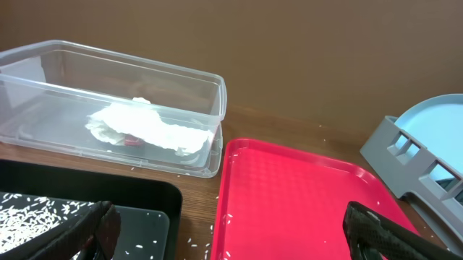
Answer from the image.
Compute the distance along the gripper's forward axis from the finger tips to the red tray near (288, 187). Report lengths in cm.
23.6cm.
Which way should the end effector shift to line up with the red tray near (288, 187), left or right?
Right, as far as I can tell.
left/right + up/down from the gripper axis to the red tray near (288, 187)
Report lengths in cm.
It's 9.3cm to the right and 18.3cm down.
